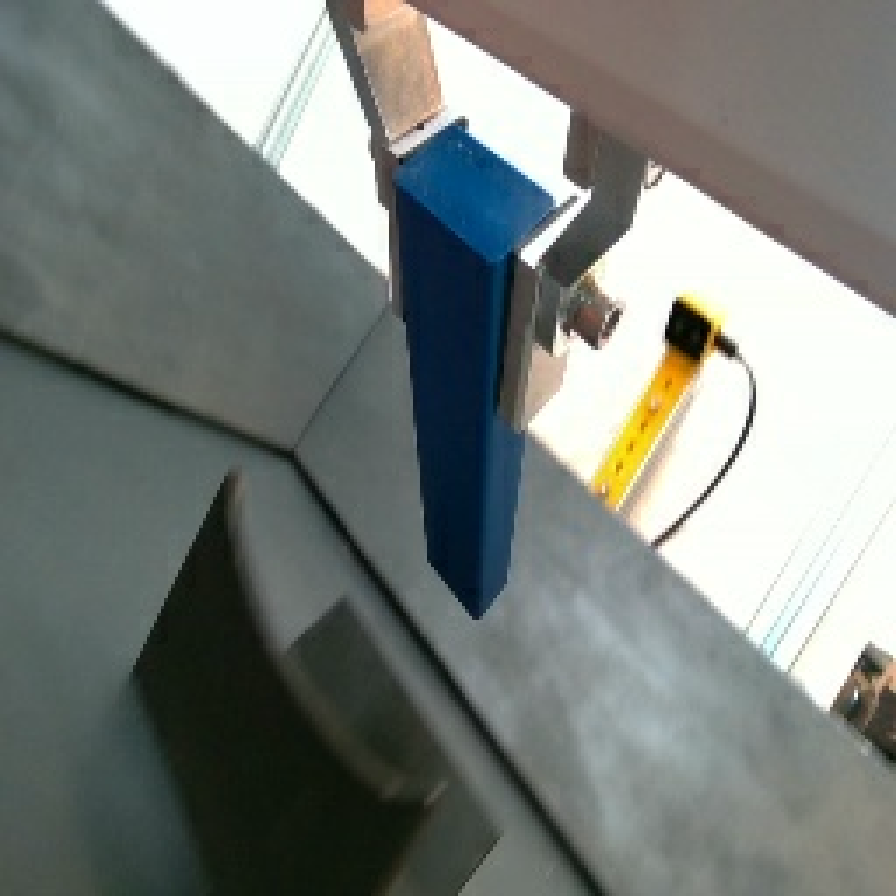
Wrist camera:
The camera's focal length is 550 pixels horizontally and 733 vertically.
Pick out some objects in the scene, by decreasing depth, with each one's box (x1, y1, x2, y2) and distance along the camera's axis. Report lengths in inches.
1. yellow metal bracket: [592, 298, 721, 511]; 20.4 in
2. dark curved metal part: [136, 476, 444, 896]; 6.7 in

